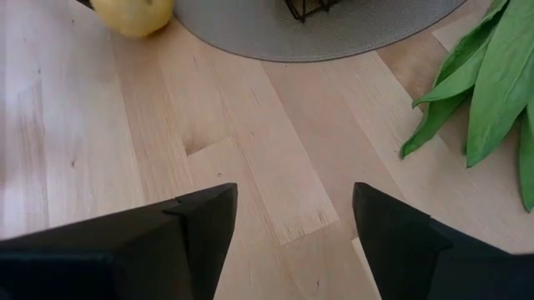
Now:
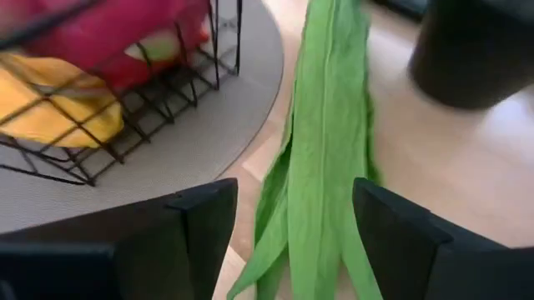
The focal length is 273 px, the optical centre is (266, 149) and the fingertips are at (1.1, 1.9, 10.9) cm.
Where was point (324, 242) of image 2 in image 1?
[516, 87]
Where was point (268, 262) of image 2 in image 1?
[450, 93]
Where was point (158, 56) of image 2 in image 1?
out of view
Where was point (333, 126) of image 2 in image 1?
out of view
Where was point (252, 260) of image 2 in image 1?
[433, 91]
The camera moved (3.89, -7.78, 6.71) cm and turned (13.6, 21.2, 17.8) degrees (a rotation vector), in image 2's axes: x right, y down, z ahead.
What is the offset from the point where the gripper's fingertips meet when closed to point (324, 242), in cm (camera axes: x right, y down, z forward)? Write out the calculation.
Same point in image 1: (516, 87)
Lens distortion: small
Without the rotation = (516, 87) rotated by (-13.6, -21.2, -17.8) degrees = (354, 115)
Disparity in y = 115 - 242 = -127 px
Pixels from centre = 115 - 149 = -34 px
Depth = (focal length * move down - pixels from centre * move ahead) / disparity = (273 * (-7.78) - (-34) * 6.71) / (-127) = (-2123.94 - (-228.14)) / (-127) = -1895.8 / (-127) = 14.9 cm
Right of the camera = (x - centre x) * depth / focal length = (324 - 266) * 14.9 / 273 = 3.2 cm
Down from the camera = (y - centre y) * depth / focal length = (242 - 149) * 14.9 / 273 = 5.1 cm
From the fingertips = (right, down, depth) - fingertips = (3.2, 5.1, 14.9) - (1.1, 1.9, 10.9) = (2.1, 3.2, 4.0) cm
Between the fingers? no
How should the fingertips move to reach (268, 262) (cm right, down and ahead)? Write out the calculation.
Same point in image 1: (450, 93)
Lens distortion: small
Without the rotation = (450, 93) rotated by (-13.6, -21.2, -17.8) degrees = (314, 131)
Disparity in y = 131 - 262 = -131 px
Pixels from centre = 131 - 149 = -18 px
Depth = (focal length * move down - pixels from centre * move ahead) / disparity = (273 * (-7.78) - (-18) * 6.71) / (-131) = (-2123.94 - (-120.78)) / (-131) = -2003.16 / (-131) = 15.3 cm
Right of the camera = (x - centre x) * depth / focal length = (268 - 266) * 15.3 / 273 = 0.1 cm
Down from the camera = (y - centre y) * depth / focal length = (262 - 149) * 15.3 / 273 = 6.3 cm
From the fingertips = (right, down, depth) - fingertips = (0.1, 6.3, 15.3) - (1.1, 1.9, 10.9) = (-1.0, 4.4, 4.4) cm
Between the fingers? no
